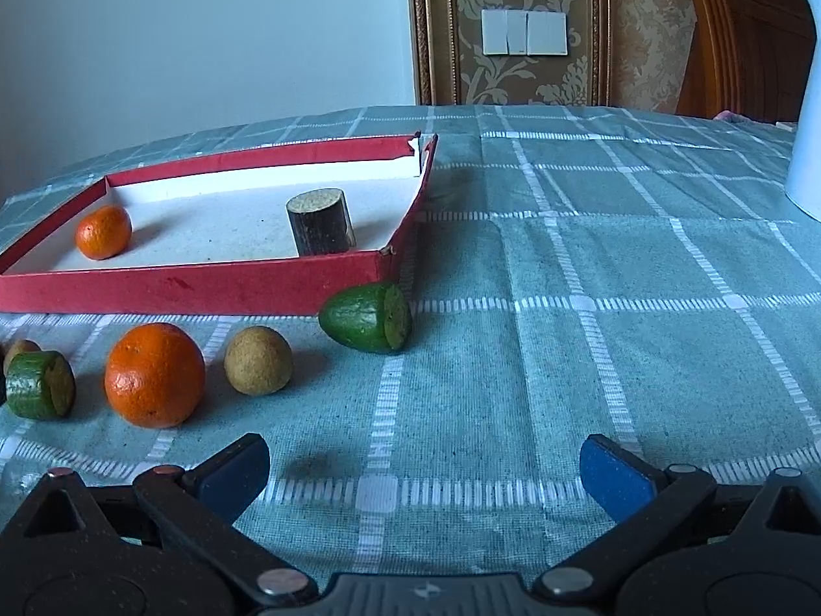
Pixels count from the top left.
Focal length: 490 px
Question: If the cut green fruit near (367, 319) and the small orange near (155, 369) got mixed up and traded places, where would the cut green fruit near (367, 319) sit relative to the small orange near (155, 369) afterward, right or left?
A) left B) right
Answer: A

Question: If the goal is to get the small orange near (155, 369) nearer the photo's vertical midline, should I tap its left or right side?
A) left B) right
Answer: A

